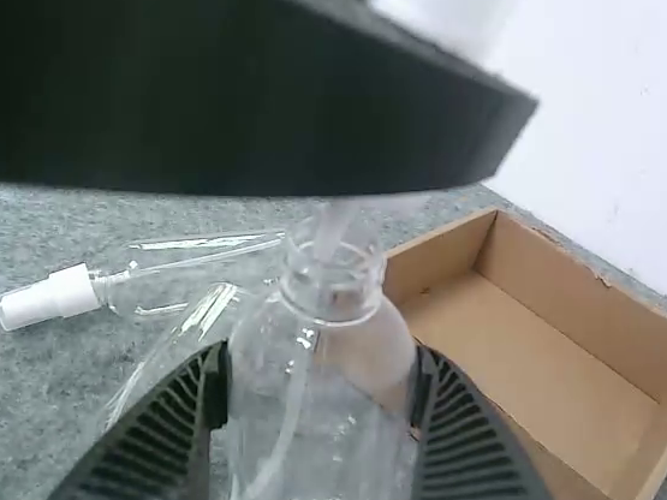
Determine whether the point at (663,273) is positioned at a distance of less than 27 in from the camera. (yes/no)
Yes
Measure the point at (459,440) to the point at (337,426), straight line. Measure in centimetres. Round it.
3
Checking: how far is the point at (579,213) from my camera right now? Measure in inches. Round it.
19
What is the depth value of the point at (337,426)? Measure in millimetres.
122
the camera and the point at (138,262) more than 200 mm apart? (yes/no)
Yes
